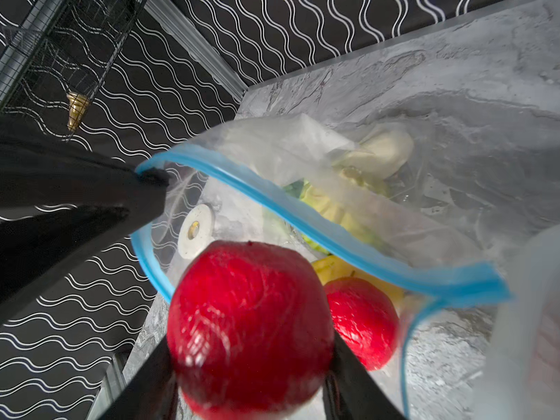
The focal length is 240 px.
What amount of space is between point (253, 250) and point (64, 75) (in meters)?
0.57

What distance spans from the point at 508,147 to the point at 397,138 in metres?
0.09

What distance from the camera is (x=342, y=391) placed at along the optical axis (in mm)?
77

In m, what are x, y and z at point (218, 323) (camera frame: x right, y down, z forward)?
(-0.017, 0.029, 0.064)

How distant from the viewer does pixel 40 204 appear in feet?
0.19

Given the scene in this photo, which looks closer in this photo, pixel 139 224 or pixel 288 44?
pixel 139 224

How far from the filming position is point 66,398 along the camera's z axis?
473mm

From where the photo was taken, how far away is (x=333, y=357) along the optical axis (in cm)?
8.3

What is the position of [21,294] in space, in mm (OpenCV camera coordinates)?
(-84, 26, 67)

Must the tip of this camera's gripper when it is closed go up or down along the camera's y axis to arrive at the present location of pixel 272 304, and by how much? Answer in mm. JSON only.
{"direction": "up", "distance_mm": 23}

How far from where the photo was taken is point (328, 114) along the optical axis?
0.41m

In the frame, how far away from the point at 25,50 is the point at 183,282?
0.54 metres

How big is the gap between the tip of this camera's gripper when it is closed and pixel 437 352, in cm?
21.1

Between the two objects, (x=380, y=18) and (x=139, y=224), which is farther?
(x=380, y=18)

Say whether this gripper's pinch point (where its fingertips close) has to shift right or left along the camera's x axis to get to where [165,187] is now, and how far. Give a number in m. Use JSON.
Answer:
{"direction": "left", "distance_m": 0.034}

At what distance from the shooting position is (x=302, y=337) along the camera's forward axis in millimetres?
69

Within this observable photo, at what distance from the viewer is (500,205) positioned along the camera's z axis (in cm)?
24.2

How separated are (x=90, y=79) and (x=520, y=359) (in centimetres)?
65.3

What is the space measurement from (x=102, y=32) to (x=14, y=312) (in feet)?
1.91

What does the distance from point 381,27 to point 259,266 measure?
19.17 inches

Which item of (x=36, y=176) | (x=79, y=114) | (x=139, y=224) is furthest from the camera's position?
(x=79, y=114)

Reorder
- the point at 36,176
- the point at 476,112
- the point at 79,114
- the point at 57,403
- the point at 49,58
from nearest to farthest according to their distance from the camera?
1. the point at 36,176
2. the point at 476,112
3. the point at 79,114
4. the point at 49,58
5. the point at 57,403

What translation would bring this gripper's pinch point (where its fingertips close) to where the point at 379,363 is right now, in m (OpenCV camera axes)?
(0.078, 0.046, 0.073)

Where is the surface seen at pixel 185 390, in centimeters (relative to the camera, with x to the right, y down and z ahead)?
(-2.7, 4.9, 6.6)

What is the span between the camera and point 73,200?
0.216 ft

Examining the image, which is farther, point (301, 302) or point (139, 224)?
point (139, 224)

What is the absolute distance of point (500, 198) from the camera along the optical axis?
0.24 m
